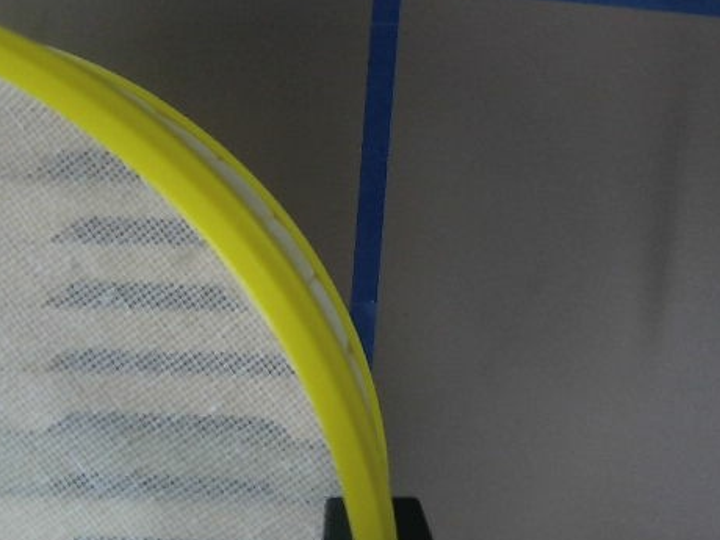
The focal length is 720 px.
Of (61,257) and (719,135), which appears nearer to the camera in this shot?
(61,257)

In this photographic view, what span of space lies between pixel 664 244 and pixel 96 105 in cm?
23.8

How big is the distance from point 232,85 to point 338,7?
0.046m

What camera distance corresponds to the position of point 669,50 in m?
0.272

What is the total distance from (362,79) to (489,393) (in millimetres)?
129

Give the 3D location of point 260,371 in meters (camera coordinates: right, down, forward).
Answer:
(-0.021, 0.021, 0.149)

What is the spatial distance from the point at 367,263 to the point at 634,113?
114mm

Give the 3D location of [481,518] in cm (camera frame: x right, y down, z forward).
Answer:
(4.8, 9.9, 29.1)

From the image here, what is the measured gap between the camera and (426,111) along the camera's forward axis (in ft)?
0.867

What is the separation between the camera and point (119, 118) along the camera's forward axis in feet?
0.340

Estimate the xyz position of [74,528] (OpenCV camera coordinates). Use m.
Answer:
(-0.062, 0.056, 0.154)

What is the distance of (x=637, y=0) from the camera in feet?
0.878

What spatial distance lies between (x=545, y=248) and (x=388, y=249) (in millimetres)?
60

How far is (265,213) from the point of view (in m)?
0.116

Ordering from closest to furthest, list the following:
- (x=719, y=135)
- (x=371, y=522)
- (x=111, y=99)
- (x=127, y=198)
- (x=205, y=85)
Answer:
(x=111, y=99) → (x=371, y=522) → (x=127, y=198) → (x=205, y=85) → (x=719, y=135)

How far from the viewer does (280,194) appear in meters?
0.262

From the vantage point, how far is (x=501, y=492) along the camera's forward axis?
290 mm

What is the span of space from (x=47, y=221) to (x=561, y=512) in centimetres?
23.4

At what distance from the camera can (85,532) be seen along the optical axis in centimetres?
15.4

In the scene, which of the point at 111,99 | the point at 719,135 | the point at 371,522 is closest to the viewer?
the point at 111,99

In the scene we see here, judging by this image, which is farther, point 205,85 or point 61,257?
point 205,85

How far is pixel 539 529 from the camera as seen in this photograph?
29.5 cm
